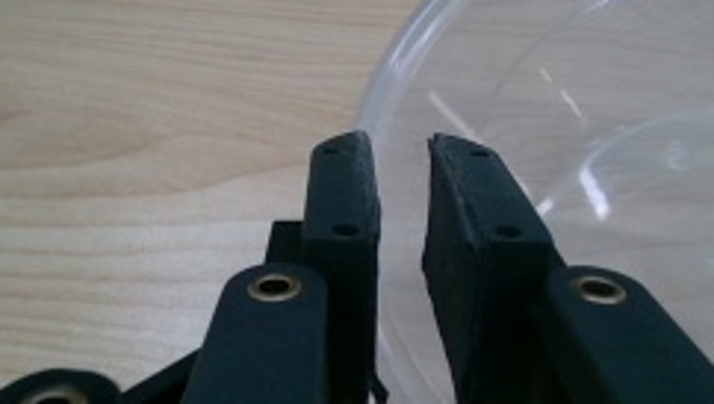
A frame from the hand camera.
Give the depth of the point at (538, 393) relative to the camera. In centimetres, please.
7.8 centimetres

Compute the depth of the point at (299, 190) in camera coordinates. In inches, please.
7.5 inches

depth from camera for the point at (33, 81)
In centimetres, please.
21.9 centimetres

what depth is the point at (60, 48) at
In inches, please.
9.1 inches

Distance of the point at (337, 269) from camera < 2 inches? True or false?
False

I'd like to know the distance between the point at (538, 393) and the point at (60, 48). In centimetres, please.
21.5 centimetres

